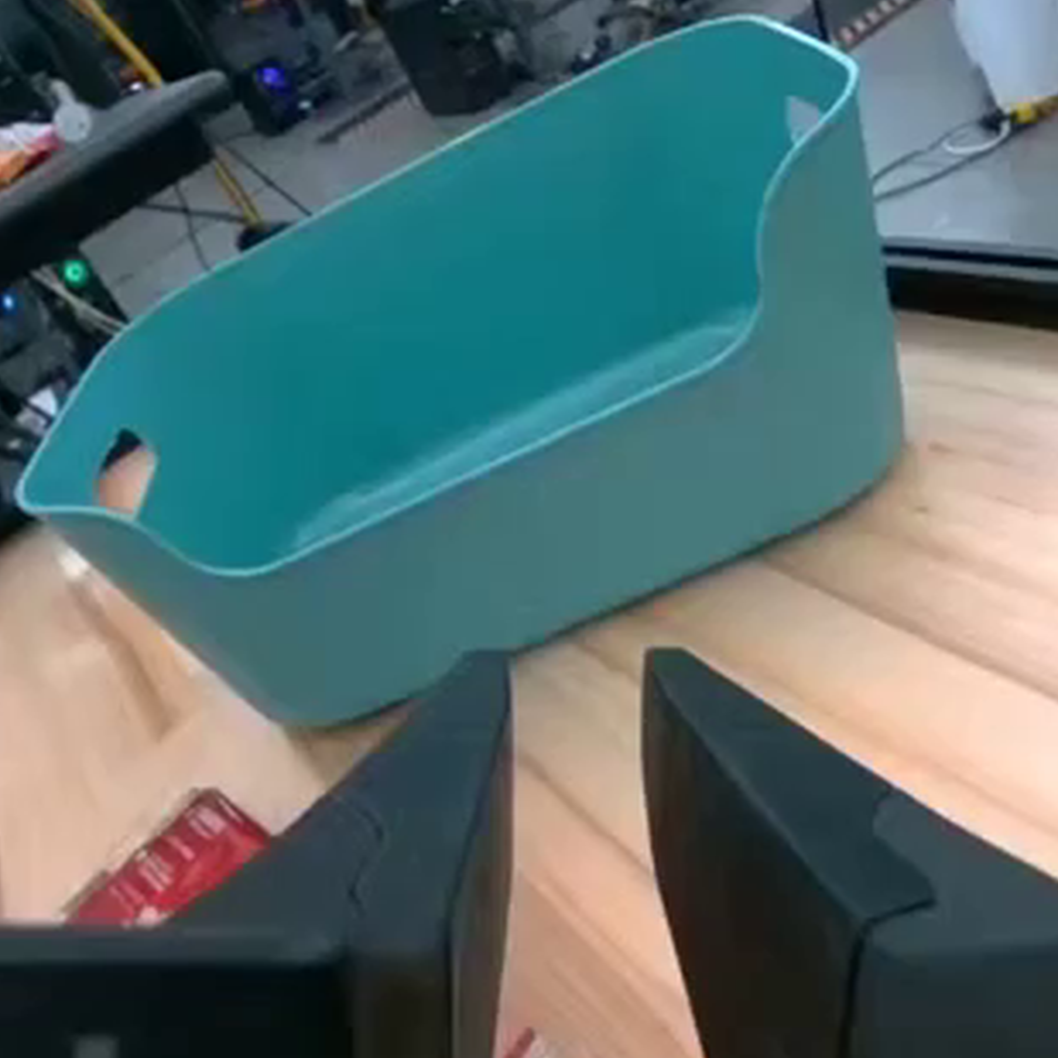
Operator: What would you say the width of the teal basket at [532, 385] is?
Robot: I'd put it at 239 millimeters.
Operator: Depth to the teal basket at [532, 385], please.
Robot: 490 millimeters or so.
